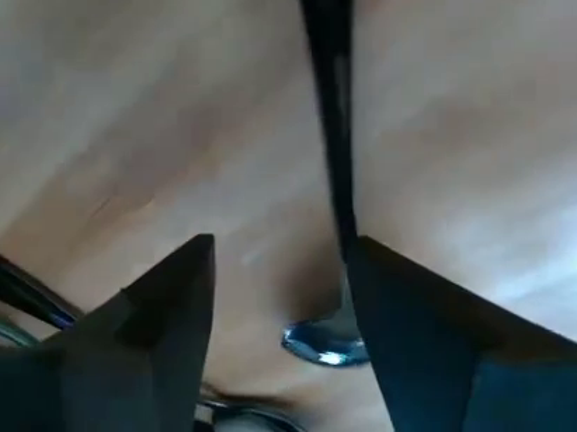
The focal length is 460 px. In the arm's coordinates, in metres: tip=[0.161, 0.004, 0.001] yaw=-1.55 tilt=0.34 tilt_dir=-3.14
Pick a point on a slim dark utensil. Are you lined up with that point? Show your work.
Slim dark utensil: pixel (327, 111)
Where the gripper would land: (282, 212)
Offset right in the picture ≈ 0.009 m
Offset up in the picture ≈ 0.032 m
Picture right, in the arm's axes = (cos(yaw), sin(yaw)) = (cos(-1.55), sin(-1.55)) = (0.021, -1.000)
Picture up, in the arm's axes = (-sin(yaw), cos(yaw)) = (1.000, 0.021)
Move = offset right × picture right + offset up × picture up = 0.009 × (0.021, -1.000) + 0.032 × (1.000, 0.021) = (0.032, -0.008) m
Target = tip + move = (0.161, 0.004) + (0.032, -0.008) = (0.193, -0.004) m
Length of the move = √(0.032² + (-0.008)²) = 0.033 m
Lined up (within 0.02 m)? 0.033 ≥ 0.02, so no
